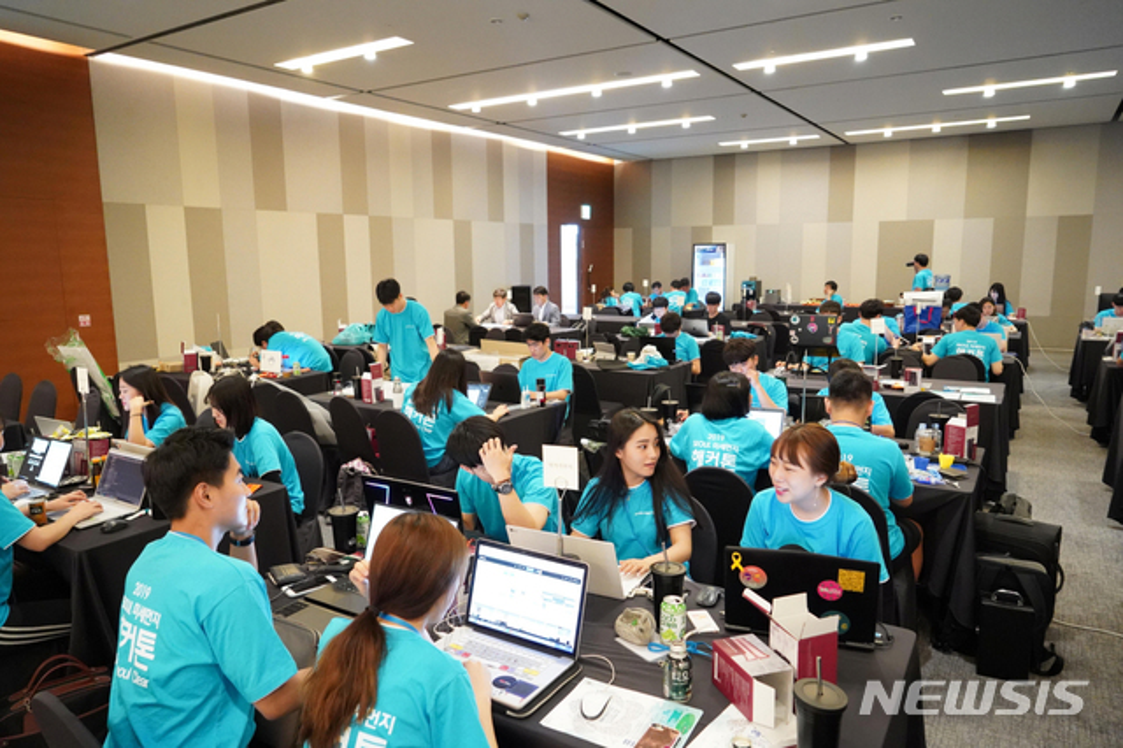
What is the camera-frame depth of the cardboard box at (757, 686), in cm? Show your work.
Edges: (752, 634), (752, 722)
Real size across the line of sight ~ 21.6 cm
Apparent size = 722 - 634 = 88 px
Focal length ~ 690 px
Depth = focal length * real size / apparent size = 690 * 21.6 / 88 = 169.4 cm
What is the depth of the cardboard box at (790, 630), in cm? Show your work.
Edges: (743, 590), (835, 683)
Real size across the line of sight ~ 33.0 cm
Apparent size = sqrt((835 - 743)**2 + (683 - 590)**2) = 131 px
Depth = focal length * real size / apparent size = 690 * 33.0 / 131 = 173.8 cm
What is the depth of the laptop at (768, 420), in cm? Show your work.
Edges: (747, 416), (786, 416)
Real size across the line of sight ~ 22.6 cm
Apparent size = 786 - 747 = 39 px
Depth = focal length * real size / apparent size = 690 * 22.6 / 39 = 399.8 cm
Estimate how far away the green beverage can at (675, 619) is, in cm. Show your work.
Edges: (672, 594), (672, 643)
Real size across the line of sight ~ 14.0 cm
Apparent size = 643 - 594 = 49 px
Depth = focal length * real size / apparent size = 690 * 14.0 / 49 = 197.1 cm
